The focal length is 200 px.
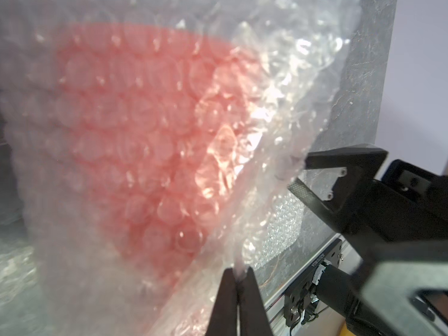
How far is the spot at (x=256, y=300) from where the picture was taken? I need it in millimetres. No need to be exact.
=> 72 mm, roughly.
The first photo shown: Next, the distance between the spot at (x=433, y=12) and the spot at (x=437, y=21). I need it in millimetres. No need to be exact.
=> That's roughly 19 mm.
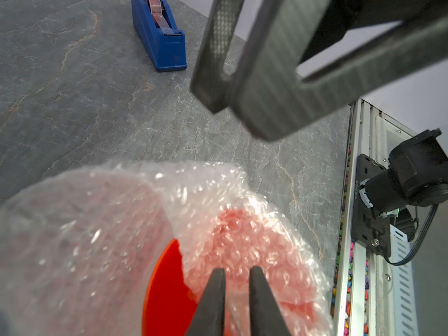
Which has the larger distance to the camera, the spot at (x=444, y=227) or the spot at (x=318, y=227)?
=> The spot at (x=444, y=227) lies farther out.
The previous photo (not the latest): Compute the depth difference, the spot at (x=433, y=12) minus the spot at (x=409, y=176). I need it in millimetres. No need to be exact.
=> Depth difference is 281 mm.
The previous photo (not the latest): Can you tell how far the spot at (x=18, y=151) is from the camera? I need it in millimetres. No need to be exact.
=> 95 mm or so.
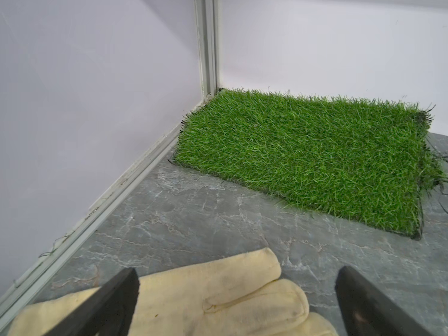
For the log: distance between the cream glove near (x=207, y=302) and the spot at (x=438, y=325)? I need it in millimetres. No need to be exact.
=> Approximately 198 mm.
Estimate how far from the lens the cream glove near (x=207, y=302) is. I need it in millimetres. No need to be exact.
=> Somewhere near 176 mm.
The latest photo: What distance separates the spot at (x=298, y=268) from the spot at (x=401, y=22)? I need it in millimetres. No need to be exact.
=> The distance is about 396 mm.
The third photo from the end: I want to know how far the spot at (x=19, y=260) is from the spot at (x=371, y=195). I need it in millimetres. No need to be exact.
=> About 208 mm.
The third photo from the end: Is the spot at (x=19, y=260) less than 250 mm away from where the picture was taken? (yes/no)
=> yes
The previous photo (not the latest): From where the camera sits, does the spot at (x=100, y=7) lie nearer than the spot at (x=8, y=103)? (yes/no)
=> no
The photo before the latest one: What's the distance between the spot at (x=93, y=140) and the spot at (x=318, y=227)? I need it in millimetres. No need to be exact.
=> roughly 364 mm
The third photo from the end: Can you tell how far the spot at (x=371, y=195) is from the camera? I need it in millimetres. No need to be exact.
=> Approximately 133 mm.
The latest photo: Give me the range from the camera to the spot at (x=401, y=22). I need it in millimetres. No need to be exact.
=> Roughly 313 mm.
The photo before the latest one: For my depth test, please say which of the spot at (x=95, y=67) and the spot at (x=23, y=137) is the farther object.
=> The spot at (x=95, y=67), I'd say.
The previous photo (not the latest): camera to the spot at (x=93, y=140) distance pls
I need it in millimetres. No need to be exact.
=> Approximately 294 mm.
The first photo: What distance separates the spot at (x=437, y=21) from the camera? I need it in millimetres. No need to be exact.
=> 398 mm.
